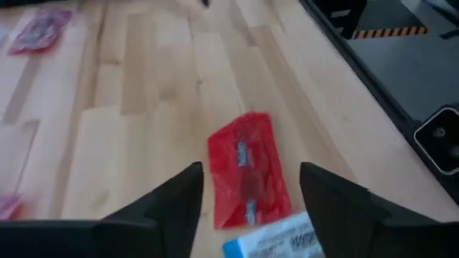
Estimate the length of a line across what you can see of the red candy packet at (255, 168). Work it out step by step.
True size ≈ 6.0 cm
Edge pixels: (212, 173), (279, 166)
Apparent size = √((279 − 212)² + (173 − 166)²) = 67 px
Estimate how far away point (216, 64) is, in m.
0.29
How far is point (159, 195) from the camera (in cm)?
7.2
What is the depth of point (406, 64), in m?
1.43
